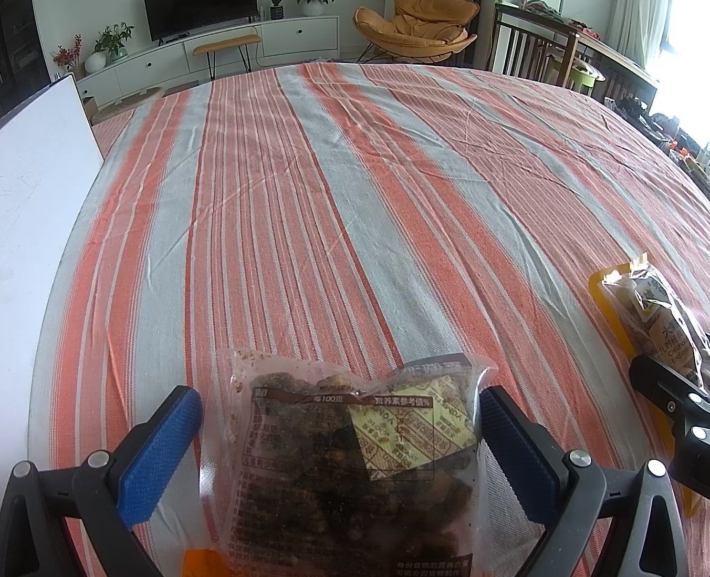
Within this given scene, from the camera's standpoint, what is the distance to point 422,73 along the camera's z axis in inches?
14.51

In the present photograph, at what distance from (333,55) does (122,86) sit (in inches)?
67.57

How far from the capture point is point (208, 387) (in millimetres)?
112

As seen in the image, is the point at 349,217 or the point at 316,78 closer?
the point at 349,217

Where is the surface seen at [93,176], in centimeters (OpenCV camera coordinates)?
(-22.8, -10.1, 20.2)

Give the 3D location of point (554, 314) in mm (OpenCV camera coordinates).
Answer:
(100, 12, 139)

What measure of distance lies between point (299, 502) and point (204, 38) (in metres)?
2.722

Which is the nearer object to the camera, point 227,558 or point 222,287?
point 227,558

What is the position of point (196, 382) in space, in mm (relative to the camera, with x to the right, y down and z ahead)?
(-62, 37, 112)

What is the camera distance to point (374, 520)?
6.8cm

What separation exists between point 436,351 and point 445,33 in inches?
79.33

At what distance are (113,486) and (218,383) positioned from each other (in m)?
0.066

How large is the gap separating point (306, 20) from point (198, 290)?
2669 mm

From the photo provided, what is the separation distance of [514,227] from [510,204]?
0.077 ft

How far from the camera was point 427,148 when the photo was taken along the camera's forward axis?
0.226 m

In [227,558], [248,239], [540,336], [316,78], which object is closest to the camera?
[227,558]

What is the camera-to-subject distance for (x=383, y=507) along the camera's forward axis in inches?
2.79

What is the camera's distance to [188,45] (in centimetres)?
166.1

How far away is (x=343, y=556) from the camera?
61 mm

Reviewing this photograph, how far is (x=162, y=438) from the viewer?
73mm

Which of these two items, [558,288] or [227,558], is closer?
[227,558]

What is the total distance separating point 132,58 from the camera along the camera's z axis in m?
1.537

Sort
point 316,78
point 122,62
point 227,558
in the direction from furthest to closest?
point 122,62 > point 316,78 > point 227,558
